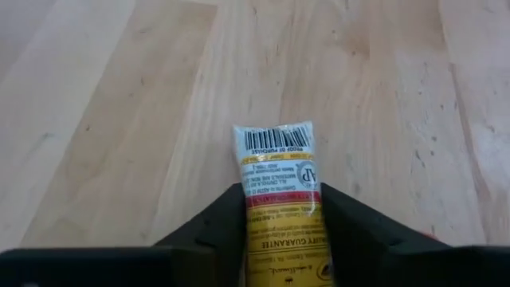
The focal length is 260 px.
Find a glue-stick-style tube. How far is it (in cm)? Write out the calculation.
Pixel: (280, 191)
Edges: (246, 209), (320, 203)
Apparent span = sqrt((320 - 246)**2 + (209 - 203)**2) = 74 px
Physical span ~ 2.6 cm
Distance = focal length * physical span / apparent span = 260 * 2.6 / 74 = 9.1 cm
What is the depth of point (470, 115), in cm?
13.5
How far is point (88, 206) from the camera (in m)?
0.105
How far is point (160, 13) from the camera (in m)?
0.152
